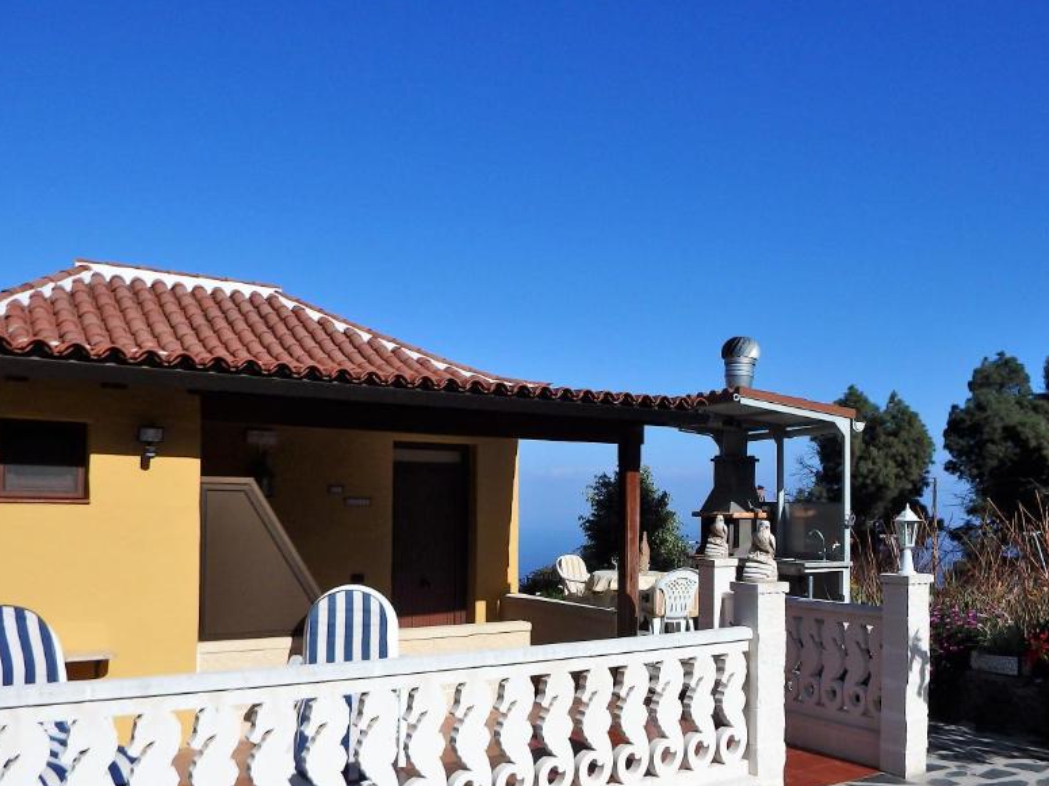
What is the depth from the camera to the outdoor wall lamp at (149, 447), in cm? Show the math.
Edges: (151, 424), (148, 469)
True span across the view ≈ 32.7 cm
Span in the image = sqrt((151 - 148)^2 + (469 - 424)^2) = 45 px
Focal length ≈ 880 px
Depth = focal length * true span / span in the image = 880 * 32.7 / 45 = 639.5 cm
